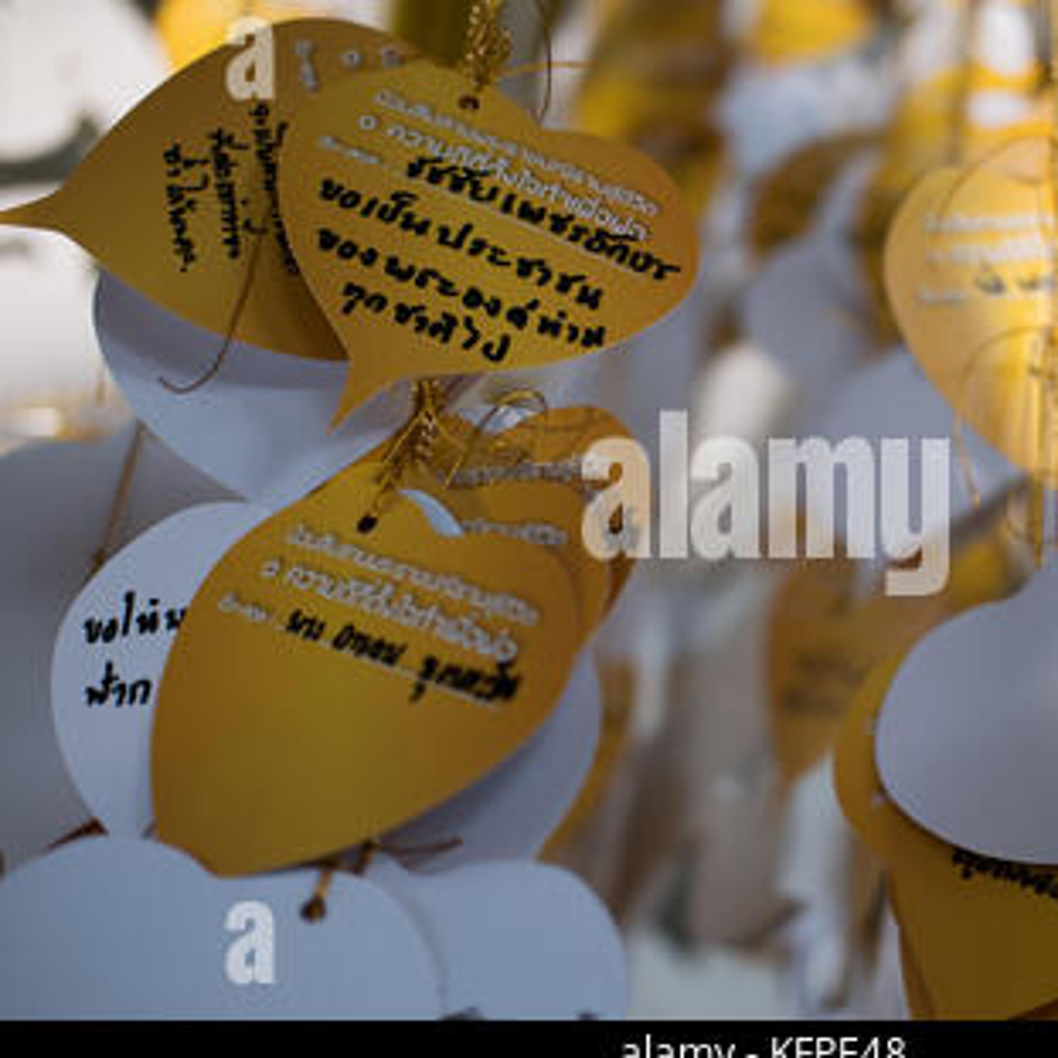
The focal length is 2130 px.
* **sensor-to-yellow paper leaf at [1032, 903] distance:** 431 mm
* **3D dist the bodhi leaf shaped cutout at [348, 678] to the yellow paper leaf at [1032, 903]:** 144 mm
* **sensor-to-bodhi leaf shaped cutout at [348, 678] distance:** 411 mm
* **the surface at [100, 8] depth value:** 471 mm
